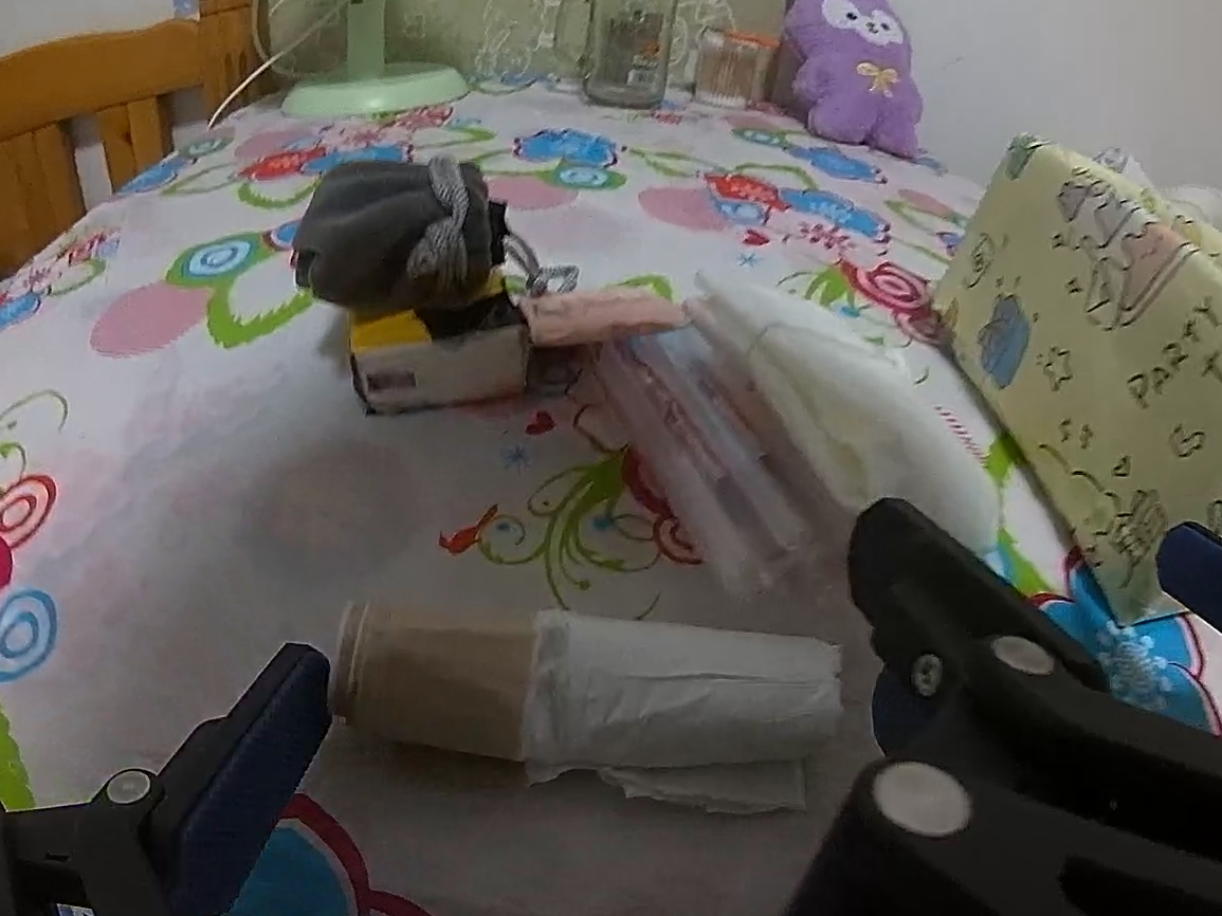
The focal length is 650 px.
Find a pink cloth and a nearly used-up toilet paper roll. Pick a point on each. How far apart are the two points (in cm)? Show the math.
Pink cloth: pixel (600, 310), depth ≈ 16.7 cm
Nearly used-up toilet paper roll: pixel (595, 695), depth ≈ 10.4 cm
Offset across the image ≈ 7.9 cm
Depth offset = 16.7 - 10.4 = 6.3 cm
Total distance = √(offset across the image² + depth offset²) = √(7.9² + 6.3²) = 10.1 cm
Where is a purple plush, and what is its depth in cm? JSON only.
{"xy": [855, 55], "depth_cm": 48.8}
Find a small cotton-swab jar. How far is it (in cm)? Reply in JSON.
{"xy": [730, 60], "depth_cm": 52.9}
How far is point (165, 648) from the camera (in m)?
0.118
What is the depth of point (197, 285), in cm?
23.3
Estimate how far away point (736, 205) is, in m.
0.337
